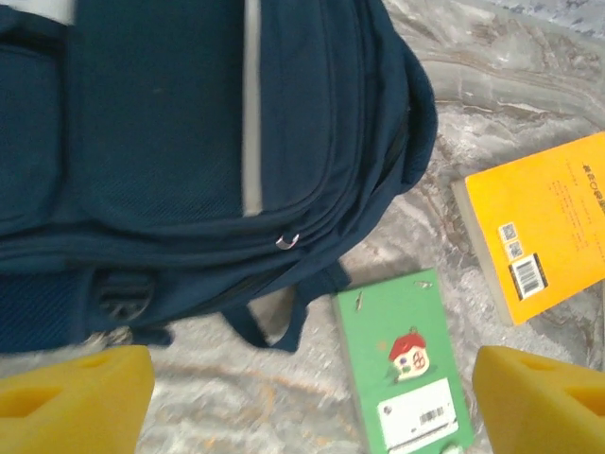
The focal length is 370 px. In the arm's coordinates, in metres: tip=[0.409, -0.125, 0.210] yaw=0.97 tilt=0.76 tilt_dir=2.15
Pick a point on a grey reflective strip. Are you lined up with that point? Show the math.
Grey reflective strip: at (250, 141)
Spot straight below the gripper: (218, 331)
Error right in the picture ≈ 0.004 m
Error up in the picture ≈ 0.116 m
Picture right, in the arm's axes = (cos(yaw), sin(yaw)) = (cos(0.97), sin(0.97)) = (0.565, 0.825)
Picture up, in the arm's axes = (-sin(yaw), cos(yaw)) = (-0.825, 0.565)
Move = error right · picture right + error up · picture up = 0.004 · (0.565, 0.825) + 0.116 · (-0.825, 0.565) = (-0.093, 0.069) m
New position = tip + move = (0.409, -0.125) + (-0.093, 0.069) = (0.316, -0.056) m
Length of the move = √((-0.093)² + 0.069²) = 0.116 m
Lined up (within 0.02 m)? 0.116 ≥ 0.02, so no
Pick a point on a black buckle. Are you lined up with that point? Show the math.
Black buckle: at (125, 292)
Spot straight below the gripper: (218, 331)
Error right in the picture ≈ -0.061 m
Error up in the picture ≈ 0.025 m
Picture right, in the arm's axes = (cos(yaw), sin(yaw)) = (cos(0.97), sin(0.97)) = (0.565, 0.825)
Picture up, in the arm's axes = (-sin(yaw), cos(yaw)) = (-0.825, 0.565)
Move = error right · picture right + error up · picture up = -0.061 · (0.565, 0.825) + 0.025 · (-0.825, 0.565) = (-0.055, -0.036) m
New position = tip + move = (0.409, -0.125) + (-0.055, -0.036) = (0.354, -0.161) m
Length of the move = √((-0.055)² + (-0.036)²) = 0.066 m
Lined up (within 0.02 m)? 0.066 ≥ 0.02, so no
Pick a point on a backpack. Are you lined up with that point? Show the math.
Backpack: at (200, 151)
Spot straight below the gripper: (218, 331)
Error right in the picture ≈ -0.024 m
Error up in the picture ≈ 0.108 m
Picture right, in the arm's axes = (cos(yaw), sin(yaw)) = (cos(0.97), sin(0.97)) = (0.565, 0.825)
Picture up, in the arm's axes = (-sin(yaw), cos(yaw)) = (-0.825, 0.565)
Move = error right · picture right + error up · picture up = -0.024 · (0.565, 0.825) + 0.108 · (-0.825, 0.565) = (-0.103, 0.041) m
New position = tip + move = (0.409, -0.125) + (-0.103, 0.041) = (0.306, -0.084) m
Length of the move = √((-0.103)² + 0.041²) = 0.111 m
Lined up (within 0.02 m)? 0.111 ≥ 0.02, so no
